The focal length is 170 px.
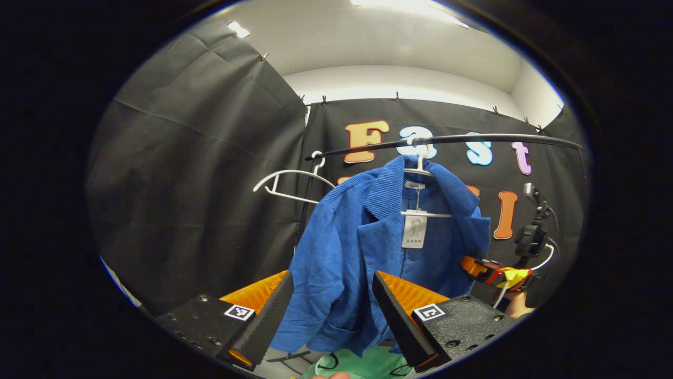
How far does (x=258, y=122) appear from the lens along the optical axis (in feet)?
2.104

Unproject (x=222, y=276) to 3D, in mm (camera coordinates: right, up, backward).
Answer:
(-447, -379, -474)

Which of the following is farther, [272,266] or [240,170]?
[272,266]

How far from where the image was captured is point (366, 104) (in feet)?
2.999

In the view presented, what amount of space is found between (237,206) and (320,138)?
25.59 inches

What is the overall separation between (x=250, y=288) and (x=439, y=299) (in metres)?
0.138

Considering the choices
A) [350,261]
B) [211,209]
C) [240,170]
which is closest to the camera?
[350,261]

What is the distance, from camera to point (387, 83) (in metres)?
1.324

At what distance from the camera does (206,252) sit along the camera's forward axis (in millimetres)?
424

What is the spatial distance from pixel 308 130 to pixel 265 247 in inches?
32.75

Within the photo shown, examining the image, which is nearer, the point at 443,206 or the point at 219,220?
the point at 443,206

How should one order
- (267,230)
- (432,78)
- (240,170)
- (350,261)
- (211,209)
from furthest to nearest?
(432,78), (267,230), (240,170), (211,209), (350,261)

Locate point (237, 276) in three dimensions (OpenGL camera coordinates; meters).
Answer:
(-0.424, -0.416, -0.554)

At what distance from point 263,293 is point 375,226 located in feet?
0.675

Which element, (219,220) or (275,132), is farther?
(275,132)

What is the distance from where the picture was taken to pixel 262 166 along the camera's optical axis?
719mm

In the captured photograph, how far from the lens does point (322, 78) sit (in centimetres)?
148.0

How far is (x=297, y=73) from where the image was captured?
1.566 m

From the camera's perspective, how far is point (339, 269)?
252 millimetres

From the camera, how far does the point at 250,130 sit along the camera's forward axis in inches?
23.92

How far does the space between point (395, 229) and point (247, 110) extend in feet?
2.349

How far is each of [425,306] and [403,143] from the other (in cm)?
34.3

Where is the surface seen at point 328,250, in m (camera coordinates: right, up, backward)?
(-0.011, -0.108, -0.258)
